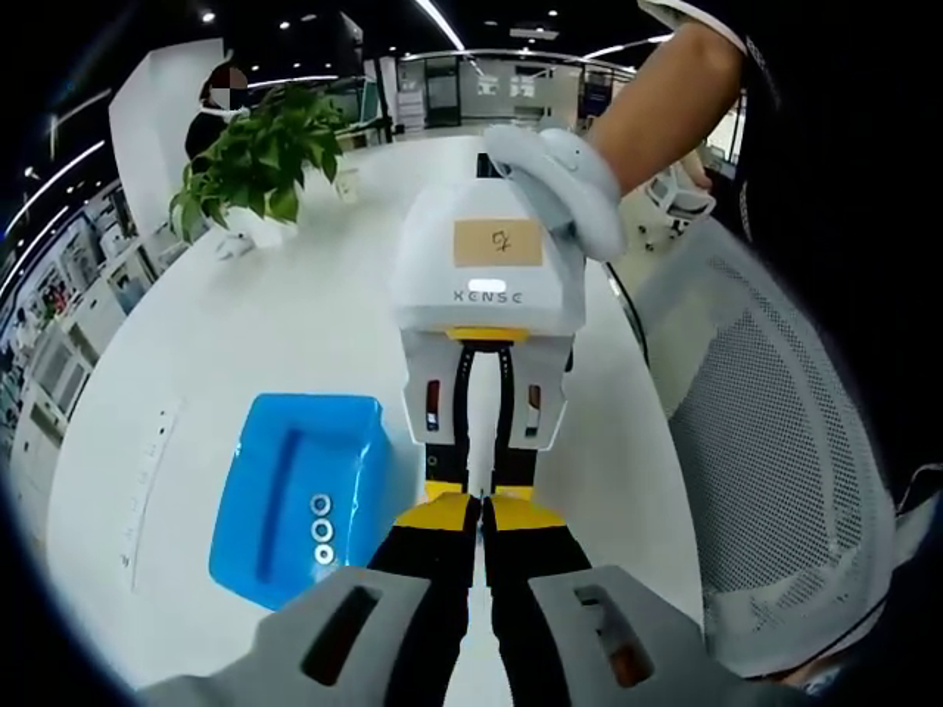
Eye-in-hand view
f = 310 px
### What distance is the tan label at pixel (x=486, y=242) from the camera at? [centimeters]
8.6 centimeters.

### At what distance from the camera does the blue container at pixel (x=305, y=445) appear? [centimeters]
24.2 centimeters.

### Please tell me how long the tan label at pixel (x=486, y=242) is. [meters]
0.026 meters.

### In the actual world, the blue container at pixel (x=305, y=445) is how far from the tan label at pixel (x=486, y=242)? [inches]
9.8 inches.

